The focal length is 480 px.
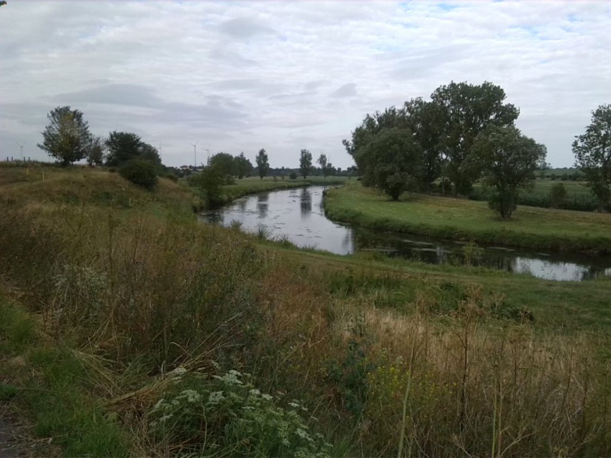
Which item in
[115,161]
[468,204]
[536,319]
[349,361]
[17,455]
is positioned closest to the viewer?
[17,455]

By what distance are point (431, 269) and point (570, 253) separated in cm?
1539

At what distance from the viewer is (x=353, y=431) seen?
3.82 meters

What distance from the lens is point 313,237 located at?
31953 millimetres

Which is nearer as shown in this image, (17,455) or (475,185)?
(17,455)

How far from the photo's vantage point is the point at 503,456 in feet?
12.4

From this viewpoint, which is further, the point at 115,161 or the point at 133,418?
the point at 115,161

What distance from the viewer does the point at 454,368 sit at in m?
4.71

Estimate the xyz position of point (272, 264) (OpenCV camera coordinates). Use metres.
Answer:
(-0.62, 0.67, 8.94)

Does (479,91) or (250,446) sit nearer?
(250,446)

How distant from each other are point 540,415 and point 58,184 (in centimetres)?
3455

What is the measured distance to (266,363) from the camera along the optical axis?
432 cm

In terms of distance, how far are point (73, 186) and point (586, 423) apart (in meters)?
35.7

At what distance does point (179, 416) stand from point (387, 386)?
6.41 feet

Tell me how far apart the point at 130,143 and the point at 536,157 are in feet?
152

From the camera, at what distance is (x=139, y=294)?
4.52 m

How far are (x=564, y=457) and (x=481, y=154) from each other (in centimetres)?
3656

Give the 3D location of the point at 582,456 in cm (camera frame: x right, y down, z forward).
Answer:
(228, 187, 392)

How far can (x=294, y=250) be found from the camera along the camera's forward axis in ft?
68.1

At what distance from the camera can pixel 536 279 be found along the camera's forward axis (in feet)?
56.7

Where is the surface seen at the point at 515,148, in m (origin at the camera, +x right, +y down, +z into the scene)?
(15.96, -6.09, 36.12)

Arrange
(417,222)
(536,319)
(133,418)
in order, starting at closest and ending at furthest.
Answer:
(133,418) < (536,319) < (417,222)

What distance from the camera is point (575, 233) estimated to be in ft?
100
